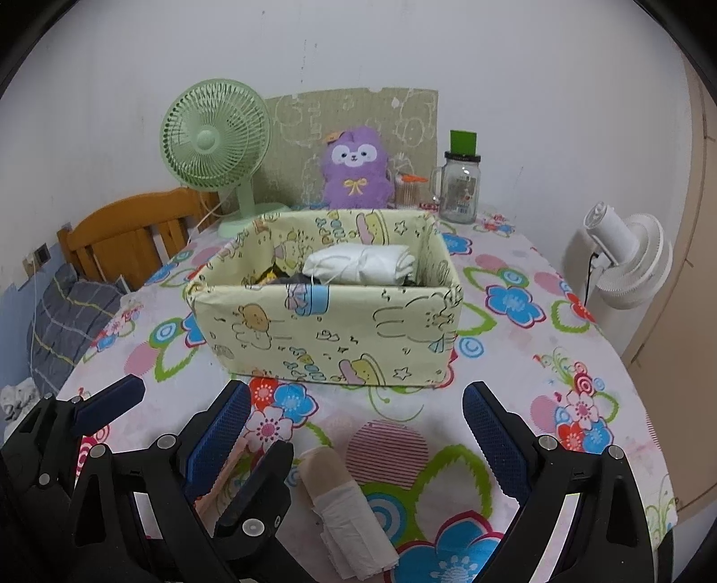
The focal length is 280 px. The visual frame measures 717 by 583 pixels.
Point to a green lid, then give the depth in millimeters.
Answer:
(464,143), 413 millimeters

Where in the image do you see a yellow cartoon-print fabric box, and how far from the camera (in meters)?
(328, 332), 0.183 meters

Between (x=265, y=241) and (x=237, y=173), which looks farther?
(x=237, y=173)

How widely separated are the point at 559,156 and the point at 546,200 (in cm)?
13.3

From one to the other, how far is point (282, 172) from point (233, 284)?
0.48m

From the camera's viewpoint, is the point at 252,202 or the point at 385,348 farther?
the point at 252,202

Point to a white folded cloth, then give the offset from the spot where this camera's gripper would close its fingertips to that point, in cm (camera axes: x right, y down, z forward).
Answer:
[359, 268], offset (0.1, -6.7, 8.8)

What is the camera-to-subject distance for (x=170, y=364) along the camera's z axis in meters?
0.25

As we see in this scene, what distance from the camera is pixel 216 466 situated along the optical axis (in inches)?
2.91

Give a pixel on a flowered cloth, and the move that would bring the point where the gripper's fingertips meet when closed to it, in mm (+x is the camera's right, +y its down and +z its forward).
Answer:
(515, 358), offset (152, 13, 102)

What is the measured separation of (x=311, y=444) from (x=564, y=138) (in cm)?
82.2

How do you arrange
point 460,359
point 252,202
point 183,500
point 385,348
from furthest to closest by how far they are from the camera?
point 252,202 → point 460,359 → point 385,348 → point 183,500

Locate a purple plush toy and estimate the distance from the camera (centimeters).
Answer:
[356,168], 48.3 centimeters

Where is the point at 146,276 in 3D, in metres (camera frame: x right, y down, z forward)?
(-0.739, -0.109, 0.765)

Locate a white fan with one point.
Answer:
(628,265)

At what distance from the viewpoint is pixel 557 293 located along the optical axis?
31.0 cm

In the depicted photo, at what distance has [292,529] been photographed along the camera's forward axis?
0.13 metres

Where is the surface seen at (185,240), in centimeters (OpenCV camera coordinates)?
(-50.5, -19.9, 68.9)

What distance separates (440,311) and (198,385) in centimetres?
22.2

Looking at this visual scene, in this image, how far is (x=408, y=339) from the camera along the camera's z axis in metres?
0.18

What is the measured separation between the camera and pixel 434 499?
0.470 ft

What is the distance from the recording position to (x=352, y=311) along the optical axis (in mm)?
169

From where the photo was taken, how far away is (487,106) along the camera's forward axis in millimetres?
456
